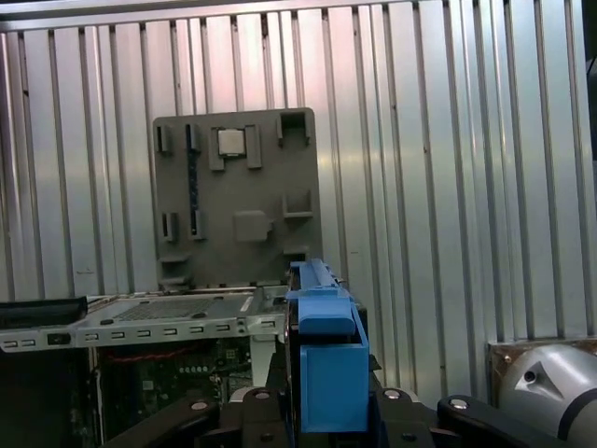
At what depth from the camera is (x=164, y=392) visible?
0.463 meters

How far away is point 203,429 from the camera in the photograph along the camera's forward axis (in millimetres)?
100

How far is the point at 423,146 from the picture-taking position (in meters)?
0.482

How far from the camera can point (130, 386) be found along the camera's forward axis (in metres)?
0.451

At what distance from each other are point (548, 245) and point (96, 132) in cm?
61.3

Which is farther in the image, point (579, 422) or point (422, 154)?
point (422, 154)

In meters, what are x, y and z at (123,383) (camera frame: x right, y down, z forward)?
(-0.206, 0.184, 0.437)

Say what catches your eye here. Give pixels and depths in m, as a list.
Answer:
- disk (324, 359): 0.110 m

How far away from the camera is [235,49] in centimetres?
48.1

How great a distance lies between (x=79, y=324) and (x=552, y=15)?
2.168 ft

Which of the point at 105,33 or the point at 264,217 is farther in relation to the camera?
the point at 105,33

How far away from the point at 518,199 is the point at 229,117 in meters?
0.392

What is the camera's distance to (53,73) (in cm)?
48.3

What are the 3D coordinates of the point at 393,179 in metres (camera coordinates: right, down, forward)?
(0.126, -0.063, 0.482)

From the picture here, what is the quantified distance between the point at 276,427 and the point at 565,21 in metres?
0.623

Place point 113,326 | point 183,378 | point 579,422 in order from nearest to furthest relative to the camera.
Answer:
point 113,326
point 579,422
point 183,378

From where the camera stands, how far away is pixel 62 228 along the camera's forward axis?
1.582ft

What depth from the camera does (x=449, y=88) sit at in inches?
18.97
